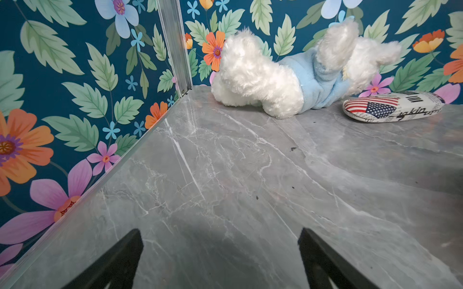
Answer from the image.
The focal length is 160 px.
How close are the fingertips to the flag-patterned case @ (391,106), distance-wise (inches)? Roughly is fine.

13 inches.

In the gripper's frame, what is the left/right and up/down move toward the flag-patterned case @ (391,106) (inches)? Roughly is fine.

Right 11 inches, then up 1 inch.

